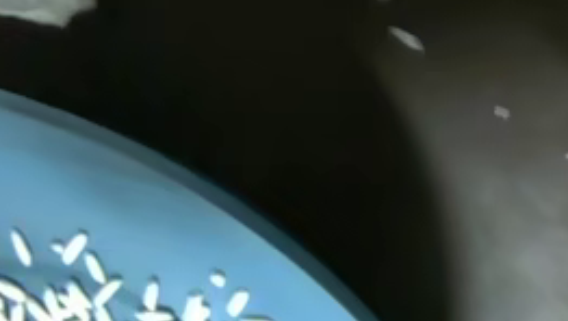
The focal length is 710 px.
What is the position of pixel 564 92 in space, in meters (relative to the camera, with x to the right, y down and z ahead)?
(0.055, -0.014, 0.132)

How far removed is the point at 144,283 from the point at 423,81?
6.7 centimetres

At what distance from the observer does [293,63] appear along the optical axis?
0.138 m

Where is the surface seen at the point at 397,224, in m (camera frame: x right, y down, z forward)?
(0.023, 0.013, 0.142)

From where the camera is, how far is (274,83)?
13.9 cm

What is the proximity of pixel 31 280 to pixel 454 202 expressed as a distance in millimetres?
83

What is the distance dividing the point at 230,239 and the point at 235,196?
11mm

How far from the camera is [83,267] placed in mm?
147

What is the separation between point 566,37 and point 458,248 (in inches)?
1.88

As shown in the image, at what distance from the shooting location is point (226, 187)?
14.4 cm

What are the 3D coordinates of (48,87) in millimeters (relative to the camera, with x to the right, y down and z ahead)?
(-43, -14, 146)

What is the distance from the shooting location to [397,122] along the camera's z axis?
13.8 centimetres

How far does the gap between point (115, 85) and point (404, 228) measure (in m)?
0.062

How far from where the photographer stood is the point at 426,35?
0.439 feet

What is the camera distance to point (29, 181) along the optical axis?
14.1 cm

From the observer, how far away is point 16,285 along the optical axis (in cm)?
14.9

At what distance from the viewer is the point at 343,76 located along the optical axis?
5.40 inches

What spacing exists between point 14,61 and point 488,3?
9.0cm
